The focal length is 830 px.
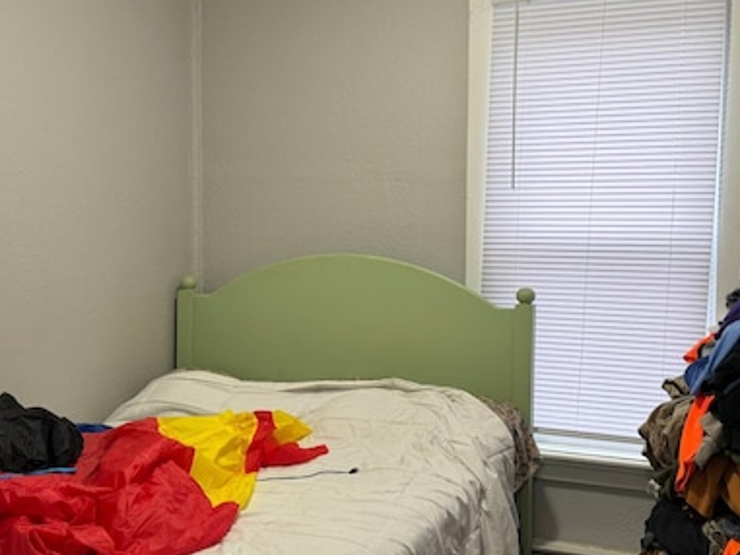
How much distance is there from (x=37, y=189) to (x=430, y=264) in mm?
1391

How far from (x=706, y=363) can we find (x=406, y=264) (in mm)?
1265

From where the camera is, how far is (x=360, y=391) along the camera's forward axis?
292 cm

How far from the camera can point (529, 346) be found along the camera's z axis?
2862mm

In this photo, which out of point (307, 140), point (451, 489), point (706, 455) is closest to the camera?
point (706, 455)

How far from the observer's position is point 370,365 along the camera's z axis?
3094 mm

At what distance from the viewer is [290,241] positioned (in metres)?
3.37

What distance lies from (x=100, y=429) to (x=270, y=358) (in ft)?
2.54

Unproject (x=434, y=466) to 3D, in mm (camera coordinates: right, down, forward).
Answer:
(184, 540, 2357)

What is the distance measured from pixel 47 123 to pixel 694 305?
2.24m

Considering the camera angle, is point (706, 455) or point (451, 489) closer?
point (706, 455)

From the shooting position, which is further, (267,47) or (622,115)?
(267,47)

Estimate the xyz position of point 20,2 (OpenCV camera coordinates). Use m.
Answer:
(-1.10, -0.87, 2.65)

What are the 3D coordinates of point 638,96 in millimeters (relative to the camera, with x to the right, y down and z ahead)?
(917, -621, 2777)

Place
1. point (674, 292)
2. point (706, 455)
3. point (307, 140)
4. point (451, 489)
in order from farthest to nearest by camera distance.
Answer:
point (307, 140)
point (674, 292)
point (451, 489)
point (706, 455)

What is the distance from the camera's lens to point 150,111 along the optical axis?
10.7 ft

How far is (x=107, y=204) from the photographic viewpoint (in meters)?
3.04

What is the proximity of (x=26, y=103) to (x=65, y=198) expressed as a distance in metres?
0.34

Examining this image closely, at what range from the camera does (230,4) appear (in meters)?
3.42

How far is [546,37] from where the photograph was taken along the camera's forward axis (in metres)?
2.90

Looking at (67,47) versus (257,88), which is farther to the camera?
(257,88)

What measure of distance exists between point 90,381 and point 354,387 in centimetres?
94

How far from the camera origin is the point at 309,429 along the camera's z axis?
270 cm
